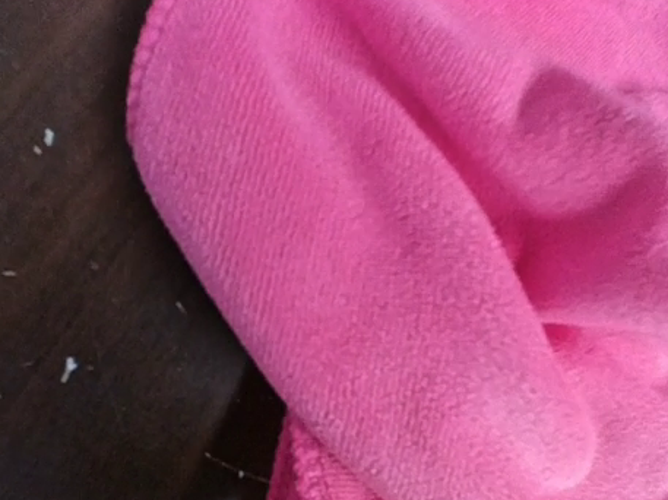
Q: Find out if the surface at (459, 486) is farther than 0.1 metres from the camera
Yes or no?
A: No
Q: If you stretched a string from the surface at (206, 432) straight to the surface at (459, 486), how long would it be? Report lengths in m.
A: ~0.055 metres
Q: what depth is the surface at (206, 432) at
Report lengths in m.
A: ~0.099 metres
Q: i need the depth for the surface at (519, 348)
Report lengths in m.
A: ~0.080 metres
